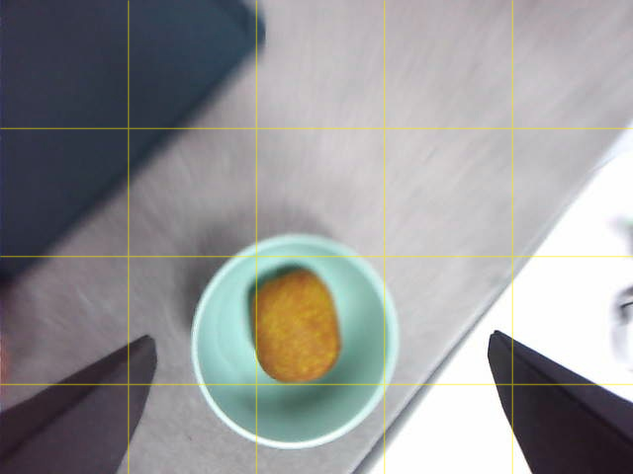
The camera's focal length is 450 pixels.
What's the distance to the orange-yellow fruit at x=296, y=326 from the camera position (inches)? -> 11
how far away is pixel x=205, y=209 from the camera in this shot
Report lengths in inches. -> 13
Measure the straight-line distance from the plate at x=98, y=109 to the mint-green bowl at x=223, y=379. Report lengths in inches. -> 8
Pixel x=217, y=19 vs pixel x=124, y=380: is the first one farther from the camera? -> Yes
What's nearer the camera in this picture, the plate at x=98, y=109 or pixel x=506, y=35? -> plate at x=98, y=109
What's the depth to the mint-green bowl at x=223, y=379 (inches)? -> 11
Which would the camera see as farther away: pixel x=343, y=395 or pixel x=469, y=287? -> pixel x=469, y=287
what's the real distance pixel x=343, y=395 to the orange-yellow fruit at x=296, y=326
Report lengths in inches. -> 2
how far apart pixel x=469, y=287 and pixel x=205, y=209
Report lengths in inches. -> 8
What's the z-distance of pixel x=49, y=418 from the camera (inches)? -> 3
